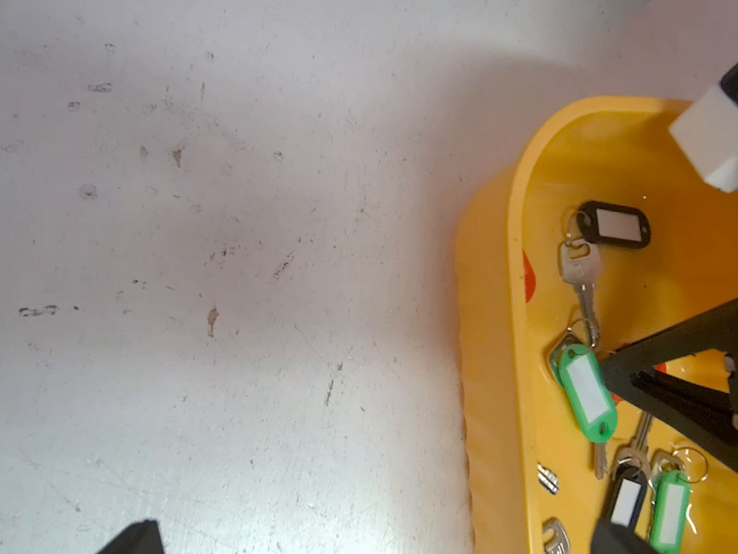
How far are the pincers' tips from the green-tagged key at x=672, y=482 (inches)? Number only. 8.9
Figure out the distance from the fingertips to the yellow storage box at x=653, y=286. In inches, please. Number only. 9.0
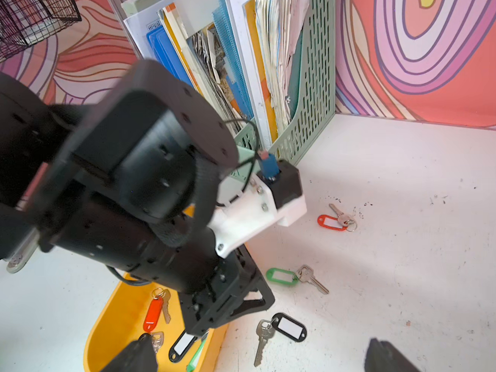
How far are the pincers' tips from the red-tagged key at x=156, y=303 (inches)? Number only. 13.9
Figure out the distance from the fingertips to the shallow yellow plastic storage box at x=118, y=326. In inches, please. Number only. 13.7
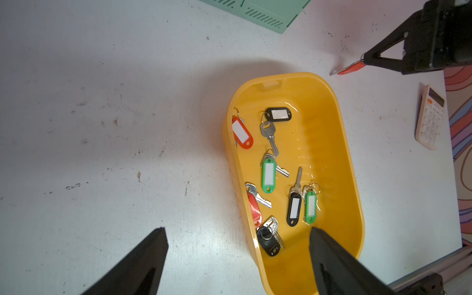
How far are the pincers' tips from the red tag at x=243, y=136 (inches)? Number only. 6.0
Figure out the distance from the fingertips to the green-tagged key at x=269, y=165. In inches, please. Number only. 6.3
